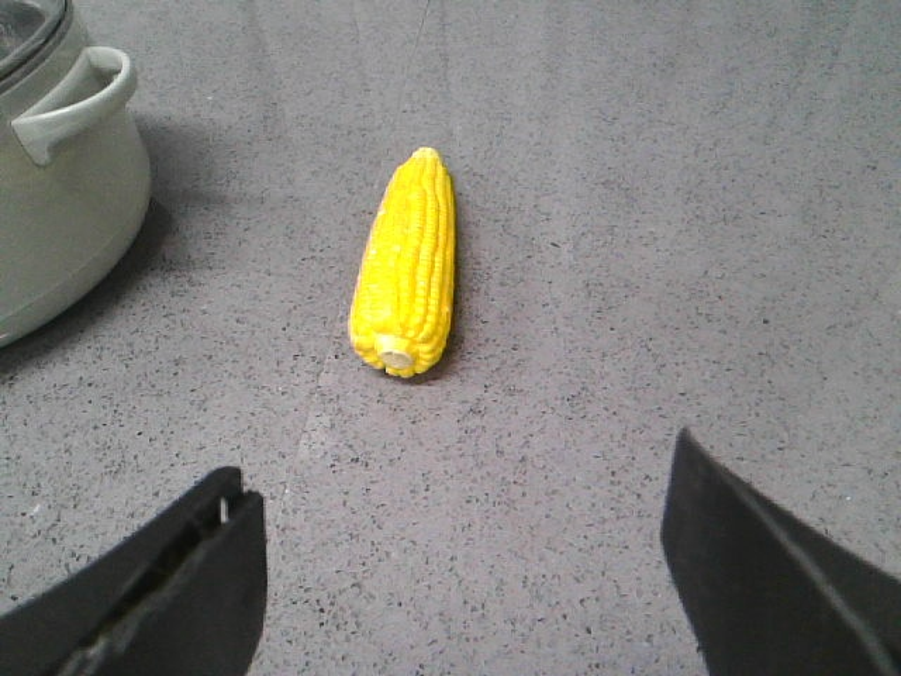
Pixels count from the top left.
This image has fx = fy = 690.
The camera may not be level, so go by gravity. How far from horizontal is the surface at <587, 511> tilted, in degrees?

0 deg.

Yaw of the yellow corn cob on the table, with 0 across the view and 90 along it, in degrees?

84 deg.

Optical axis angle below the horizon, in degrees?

49 deg.

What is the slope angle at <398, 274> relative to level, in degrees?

3 deg.

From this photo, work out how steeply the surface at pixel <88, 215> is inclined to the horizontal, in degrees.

88 deg.

